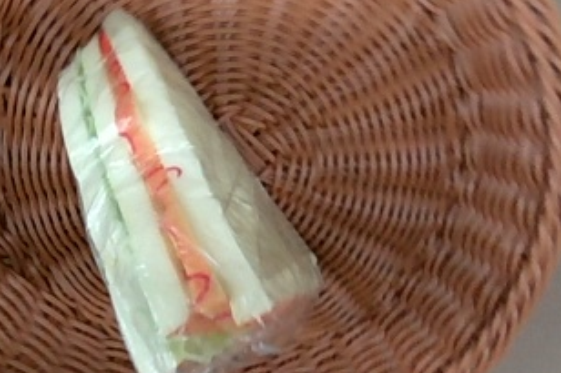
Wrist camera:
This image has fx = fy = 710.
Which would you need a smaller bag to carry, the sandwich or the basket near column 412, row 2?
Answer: the sandwich
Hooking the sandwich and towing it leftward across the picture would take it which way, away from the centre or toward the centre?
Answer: away from the centre
